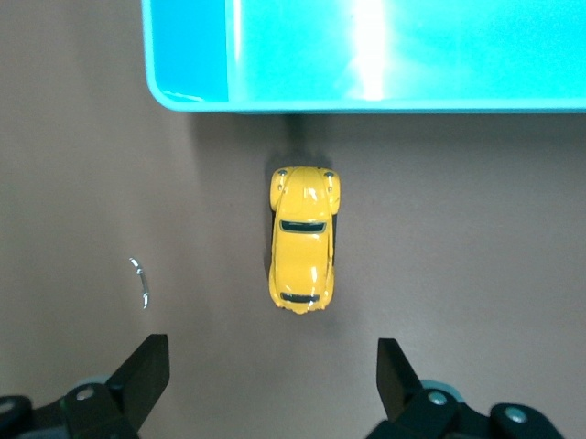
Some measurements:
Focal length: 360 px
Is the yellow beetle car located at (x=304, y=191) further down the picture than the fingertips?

no

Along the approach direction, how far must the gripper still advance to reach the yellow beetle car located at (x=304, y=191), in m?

0.08 m

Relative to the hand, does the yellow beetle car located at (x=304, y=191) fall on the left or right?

right

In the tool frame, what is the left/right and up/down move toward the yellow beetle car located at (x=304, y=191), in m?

right by 0.02 m, up by 0.08 m

